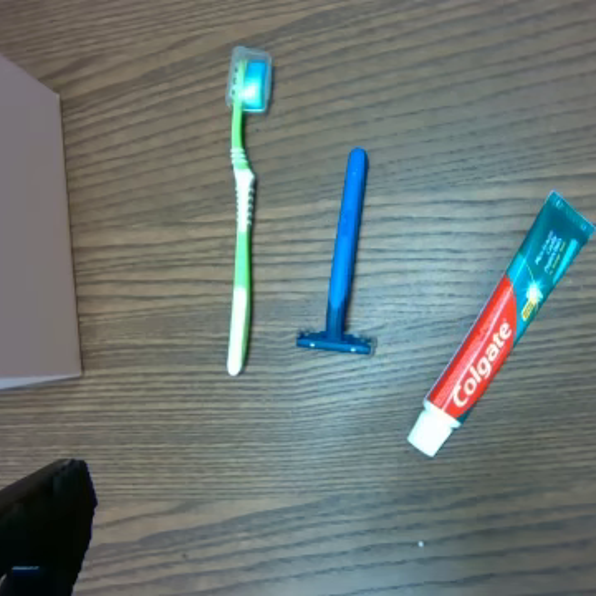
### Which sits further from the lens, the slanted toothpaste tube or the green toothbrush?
The green toothbrush.

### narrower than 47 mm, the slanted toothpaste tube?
Yes.

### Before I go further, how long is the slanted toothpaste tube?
Roughly 145 mm.

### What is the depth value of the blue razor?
Roughly 290 mm.

